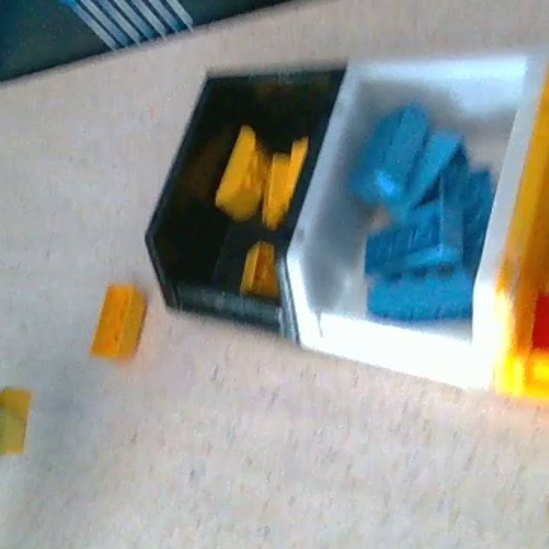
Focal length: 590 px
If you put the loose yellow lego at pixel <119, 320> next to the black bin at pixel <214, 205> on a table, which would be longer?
the black bin

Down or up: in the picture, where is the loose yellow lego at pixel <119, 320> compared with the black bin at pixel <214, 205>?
down

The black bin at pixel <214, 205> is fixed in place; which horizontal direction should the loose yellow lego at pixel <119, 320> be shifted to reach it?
right

